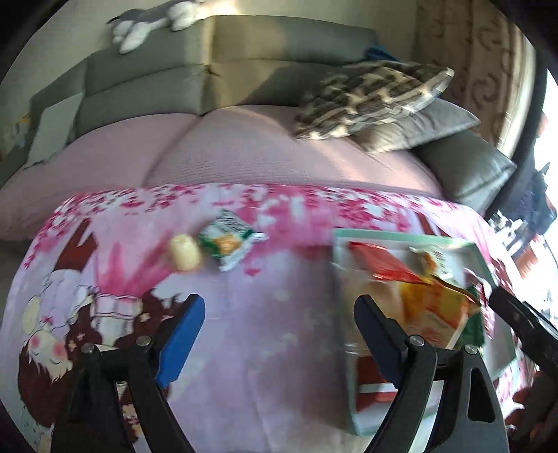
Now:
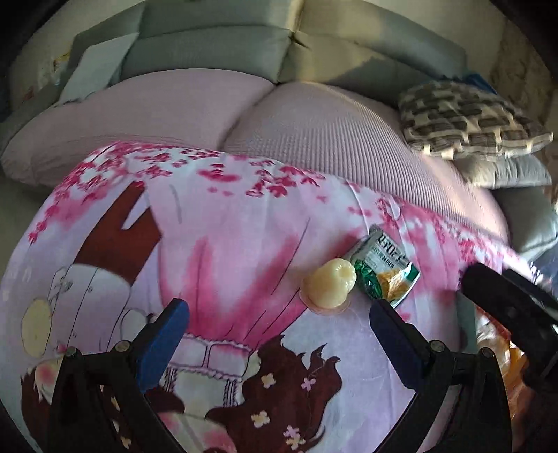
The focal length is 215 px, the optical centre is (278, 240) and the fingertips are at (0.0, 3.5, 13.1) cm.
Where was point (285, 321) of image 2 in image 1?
[157, 280]
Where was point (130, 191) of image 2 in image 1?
[82, 225]
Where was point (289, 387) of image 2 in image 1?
[154, 321]
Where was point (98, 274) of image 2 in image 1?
[65, 272]
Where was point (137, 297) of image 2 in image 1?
[84, 279]
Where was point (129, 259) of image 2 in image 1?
[80, 260]
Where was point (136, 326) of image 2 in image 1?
[82, 295]
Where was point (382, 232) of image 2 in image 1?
[225, 212]
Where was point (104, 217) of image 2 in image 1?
[68, 242]
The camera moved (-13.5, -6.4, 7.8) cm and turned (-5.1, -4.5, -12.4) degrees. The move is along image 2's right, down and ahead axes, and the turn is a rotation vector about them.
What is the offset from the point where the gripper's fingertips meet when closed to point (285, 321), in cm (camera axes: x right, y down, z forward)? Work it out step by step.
Same point in image 1: (157, 280)
Lens distortion: too large to triangulate
Estimated depth: about 15.5 cm
Right of the camera: about 0.6 cm
Down from the camera: about 6.2 cm
Offset = (right, down, depth) - fingertips = (0.6, 6.2, 15.5) - (0.0, 3.5, 13.1) = (0.6, 2.7, 2.4) cm
If I closed now, would that point be between the fingertips? no
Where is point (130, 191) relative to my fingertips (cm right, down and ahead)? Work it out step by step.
Same point in image 1: (82, 225)
Lens distortion: too large to triangulate
Estimated depth: about 19.1 cm
Right of the camera: about -16.2 cm
Down from the camera: about -5.3 cm
Offset = (right, down, depth) - fingertips = (-16.2, -5.3, 19.1) - (0.0, 3.5, 13.1) = (-16.2, -8.8, 6.0) cm
If I closed now, would that point be between the fingertips? no
